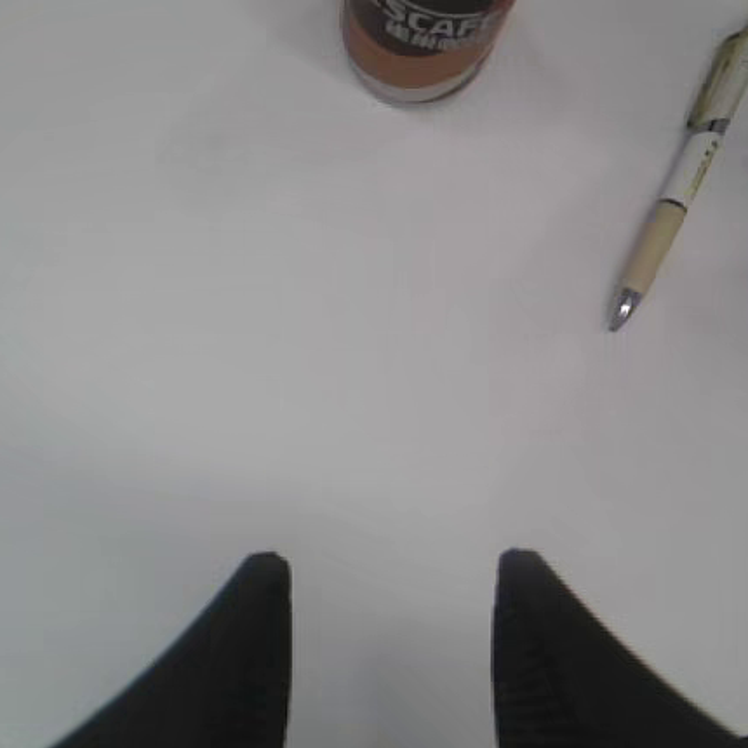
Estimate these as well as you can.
How far must the end effector travel sideways and vertically to aim directly at the pen @ (738,56)?
[A] 5.4 in left, then 2.9 in up
[B] 5.4 in right, then 2.9 in up
[C] 5.4 in right, then 2.9 in down
[D] 5.4 in left, then 2.9 in down
=> [B]
Project the fingertip-to-pen @ (738,56) vector onto the approach axis: how long is it?
[A] 20.1 in
[B] 5.4 in
[C] 10.4 in
[D] 2.8 in
=> [C]
